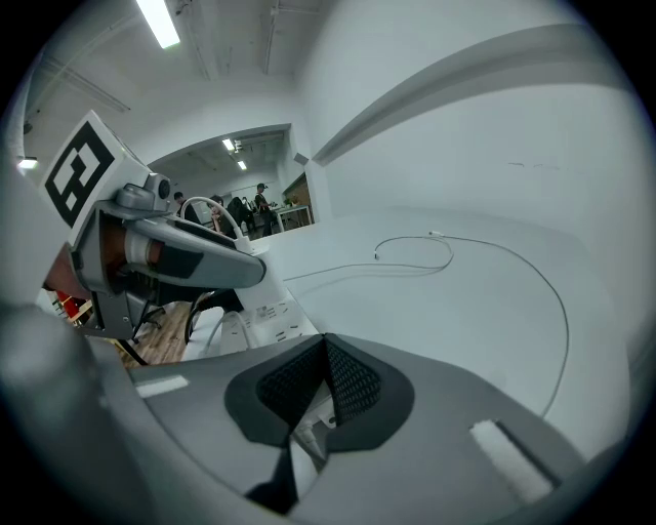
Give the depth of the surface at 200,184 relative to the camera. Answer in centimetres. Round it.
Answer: Roughly 396 centimetres from the viewpoint.
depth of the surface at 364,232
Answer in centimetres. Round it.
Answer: Roughly 51 centimetres.
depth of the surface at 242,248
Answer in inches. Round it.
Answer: Roughly 5 inches.
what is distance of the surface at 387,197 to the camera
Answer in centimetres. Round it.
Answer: About 122 centimetres from the camera.
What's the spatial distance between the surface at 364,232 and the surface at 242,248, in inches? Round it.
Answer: 17 inches
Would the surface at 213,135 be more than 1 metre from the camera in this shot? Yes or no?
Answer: Yes
